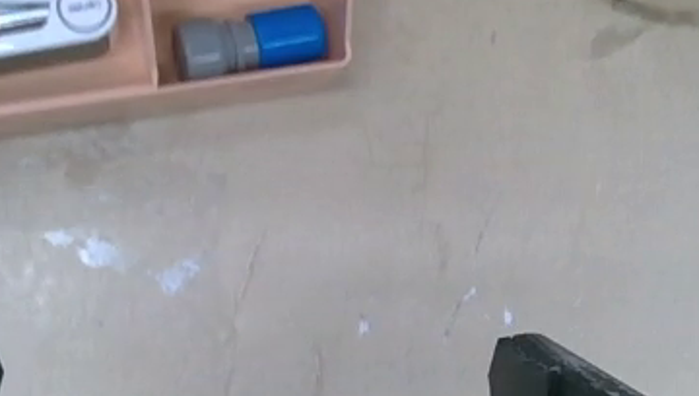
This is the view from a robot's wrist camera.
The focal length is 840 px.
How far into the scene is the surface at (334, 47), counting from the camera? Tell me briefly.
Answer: Along the camera's viewing axis, the surface at (334, 47) is 36.4 cm out.
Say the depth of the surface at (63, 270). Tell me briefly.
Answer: The distance between the lens and the surface at (63, 270) is 35.5 cm.
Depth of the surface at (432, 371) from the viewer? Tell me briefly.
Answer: Measured from the camera, the surface at (432, 371) is 39.0 cm away.
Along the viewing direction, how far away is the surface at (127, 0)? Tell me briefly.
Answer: The camera sees the surface at (127, 0) at a depth of 34.1 cm.
